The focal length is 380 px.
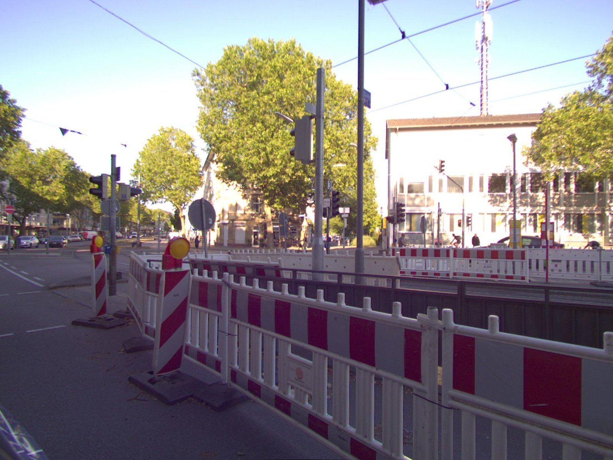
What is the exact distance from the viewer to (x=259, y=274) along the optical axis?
17.8ft

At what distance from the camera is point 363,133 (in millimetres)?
4617

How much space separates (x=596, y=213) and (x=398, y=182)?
17.9 meters

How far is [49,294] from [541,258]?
1415 centimetres

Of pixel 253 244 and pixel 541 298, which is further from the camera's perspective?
pixel 253 244

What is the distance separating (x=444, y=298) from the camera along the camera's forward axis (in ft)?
30.8

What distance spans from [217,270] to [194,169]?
56920mm

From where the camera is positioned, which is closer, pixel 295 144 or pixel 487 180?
pixel 295 144

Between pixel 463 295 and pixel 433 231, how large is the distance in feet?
94.4

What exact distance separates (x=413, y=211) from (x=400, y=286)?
3334 centimetres

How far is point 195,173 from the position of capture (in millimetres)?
58123

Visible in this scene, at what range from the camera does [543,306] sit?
27.6 feet

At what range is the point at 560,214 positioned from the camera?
3525 centimetres

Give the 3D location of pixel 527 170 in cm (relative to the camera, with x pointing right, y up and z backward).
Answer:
(2079, 545, -3594)

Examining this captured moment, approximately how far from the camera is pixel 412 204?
37.9 meters

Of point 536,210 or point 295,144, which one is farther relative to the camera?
point 536,210

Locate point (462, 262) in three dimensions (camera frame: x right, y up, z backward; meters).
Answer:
(5.51, -1.11, -13.50)

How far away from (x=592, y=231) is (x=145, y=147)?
64098 mm

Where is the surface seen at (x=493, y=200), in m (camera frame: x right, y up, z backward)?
(17.91, 2.74, -36.58)

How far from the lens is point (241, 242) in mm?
53693

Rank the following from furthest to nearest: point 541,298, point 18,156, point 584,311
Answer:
point 18,156 → point 541,298 → point 584,311

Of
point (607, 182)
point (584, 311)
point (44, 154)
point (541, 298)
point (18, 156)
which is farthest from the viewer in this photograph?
point (44, 154)

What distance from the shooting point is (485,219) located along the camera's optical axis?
3672cm
